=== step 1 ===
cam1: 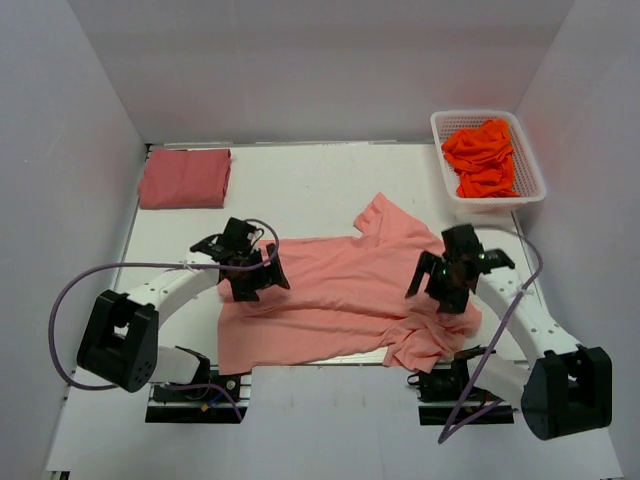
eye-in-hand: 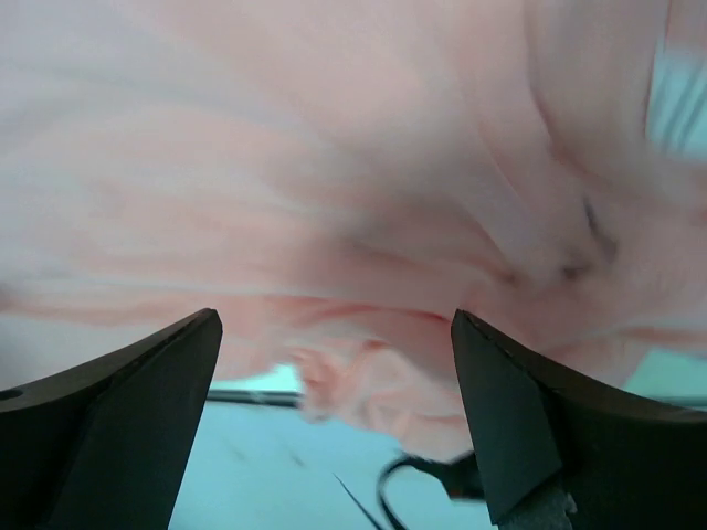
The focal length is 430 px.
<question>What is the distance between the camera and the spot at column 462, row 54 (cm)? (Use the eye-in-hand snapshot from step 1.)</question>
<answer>The camera is 14.4 centimeters from the spot at column 462, row 54.</answer>
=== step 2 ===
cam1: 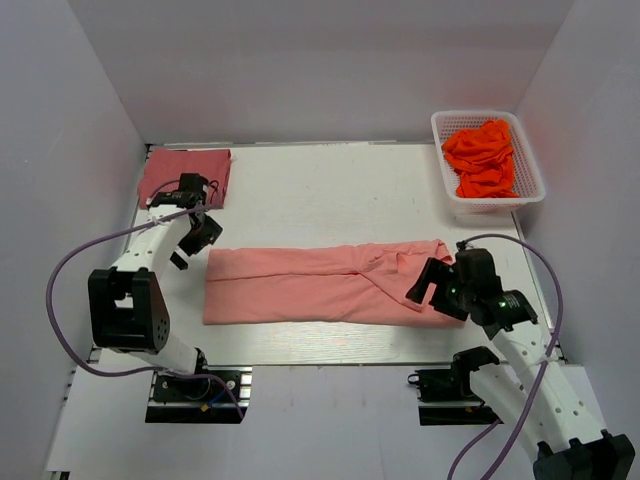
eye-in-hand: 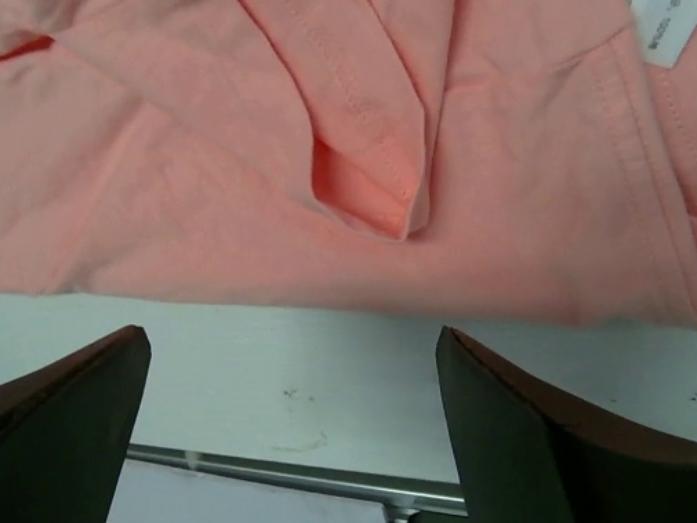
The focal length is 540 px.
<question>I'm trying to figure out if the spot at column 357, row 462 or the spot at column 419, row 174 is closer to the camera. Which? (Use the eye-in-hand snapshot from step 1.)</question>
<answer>Pretty sure it's the spot at column 419, row 174.</answer>
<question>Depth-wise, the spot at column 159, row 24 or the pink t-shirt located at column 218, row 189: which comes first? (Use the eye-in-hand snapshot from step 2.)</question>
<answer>Pretty sure it's the spot at column 159, row 24.</answer>
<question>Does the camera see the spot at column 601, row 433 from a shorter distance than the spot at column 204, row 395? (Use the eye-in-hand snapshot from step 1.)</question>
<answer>Yep</answer>
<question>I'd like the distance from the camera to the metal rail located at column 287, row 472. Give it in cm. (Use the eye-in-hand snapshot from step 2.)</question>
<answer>About 28.4 centimeters.</answer>
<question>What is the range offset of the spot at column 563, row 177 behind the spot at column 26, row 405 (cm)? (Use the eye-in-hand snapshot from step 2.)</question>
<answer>The spot at column 563, row 177 is 10.4 centimeters farther back.</answer>
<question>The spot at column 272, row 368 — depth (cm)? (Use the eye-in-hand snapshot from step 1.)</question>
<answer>Estimated at 29.3 centimeters.</answer>
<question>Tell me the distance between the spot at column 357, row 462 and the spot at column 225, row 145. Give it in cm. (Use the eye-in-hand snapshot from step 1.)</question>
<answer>Roughly 25.9 centimeters in a straight line.</answer>
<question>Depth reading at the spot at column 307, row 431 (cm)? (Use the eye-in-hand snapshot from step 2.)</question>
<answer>The camera is 26.9 centimeters from the spot at column 307, row 431.</answer>
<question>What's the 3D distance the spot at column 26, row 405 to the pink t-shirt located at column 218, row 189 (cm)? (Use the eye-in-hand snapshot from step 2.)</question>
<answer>I get 16.6 centimeters.</answer>
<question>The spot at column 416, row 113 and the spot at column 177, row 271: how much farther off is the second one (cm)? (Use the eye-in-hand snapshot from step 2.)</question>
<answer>7.2 centimeters, approximately.</answer>
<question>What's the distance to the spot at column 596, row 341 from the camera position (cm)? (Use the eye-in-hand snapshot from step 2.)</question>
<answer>It's about 20.3 centimeters away.</answer>
